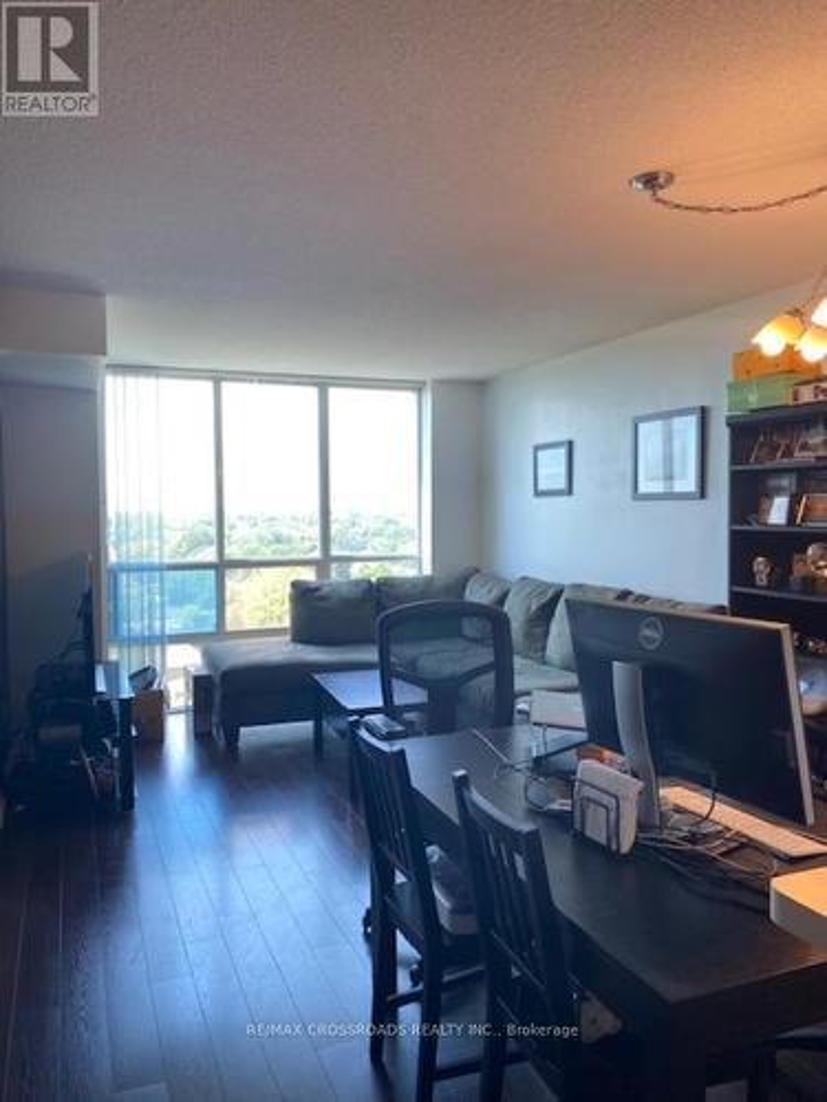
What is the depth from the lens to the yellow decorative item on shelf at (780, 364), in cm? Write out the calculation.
Edges: (731, 370), (821, 367)
Actual span across the line of sight ≈ 37.9 cm
Span in pixels = √((821 − 731)² + (370 − 367)²) = 90 px
Focal length ≈ 790 px
Distance = focal length × actual span / span in pixels = 790 × 37.9 / 90 = 332.7 cm
